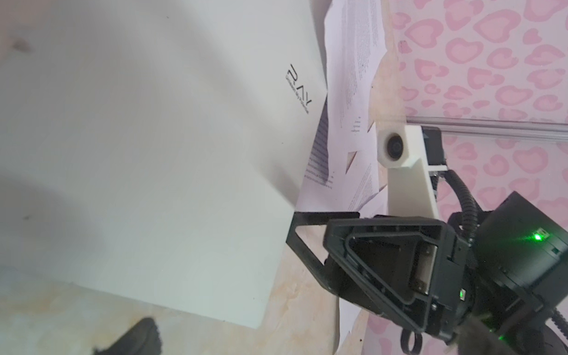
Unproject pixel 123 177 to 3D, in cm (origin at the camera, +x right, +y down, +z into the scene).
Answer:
(-6.4, -0.1, 13.0)

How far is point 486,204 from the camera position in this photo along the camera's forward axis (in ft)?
2.431

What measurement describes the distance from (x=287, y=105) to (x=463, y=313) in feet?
0.659

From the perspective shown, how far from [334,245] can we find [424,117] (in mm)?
794

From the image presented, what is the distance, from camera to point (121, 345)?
0.086 m

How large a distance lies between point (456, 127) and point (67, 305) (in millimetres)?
895

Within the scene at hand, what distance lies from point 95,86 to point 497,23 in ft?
2.261

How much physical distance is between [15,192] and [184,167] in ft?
0.200

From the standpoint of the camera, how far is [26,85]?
0.104m

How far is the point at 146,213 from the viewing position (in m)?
0.140

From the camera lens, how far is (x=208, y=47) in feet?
0.517

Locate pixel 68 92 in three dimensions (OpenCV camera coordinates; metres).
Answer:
(-0.075, -0.028, 0.112)

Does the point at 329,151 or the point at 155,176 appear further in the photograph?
the point at 329,151

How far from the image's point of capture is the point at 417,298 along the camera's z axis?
186 mm

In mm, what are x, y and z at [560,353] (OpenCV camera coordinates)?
(223, 132, 242)

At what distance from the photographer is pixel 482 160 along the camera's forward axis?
78.0cm

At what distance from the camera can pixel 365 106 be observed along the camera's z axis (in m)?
0.480

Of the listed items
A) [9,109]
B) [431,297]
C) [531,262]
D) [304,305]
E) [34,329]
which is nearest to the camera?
[9,109]

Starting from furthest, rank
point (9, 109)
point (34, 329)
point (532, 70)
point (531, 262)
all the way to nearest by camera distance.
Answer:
point (532, 70), point (531, 262), point (34, 329), point (9, 109)

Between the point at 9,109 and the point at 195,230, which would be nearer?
the point at 9,109

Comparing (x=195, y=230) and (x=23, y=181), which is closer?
(x=23, y=181)

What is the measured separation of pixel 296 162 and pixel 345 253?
3.27 inches

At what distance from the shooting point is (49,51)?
0.350 feet
